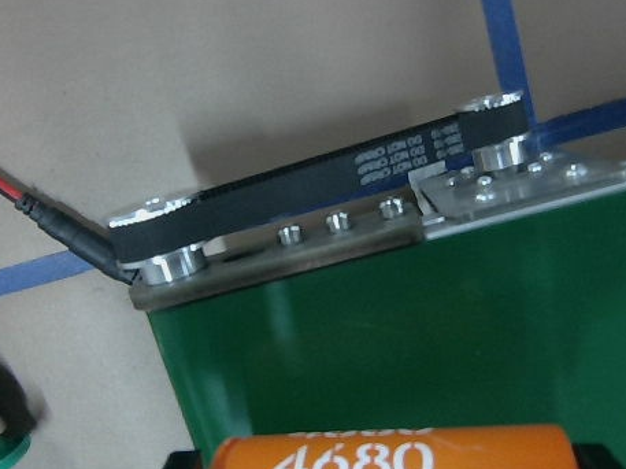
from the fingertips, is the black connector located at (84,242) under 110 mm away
No
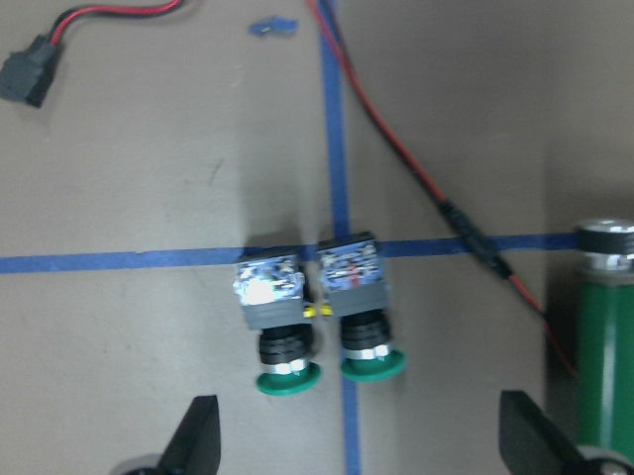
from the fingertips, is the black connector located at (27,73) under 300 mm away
Yes
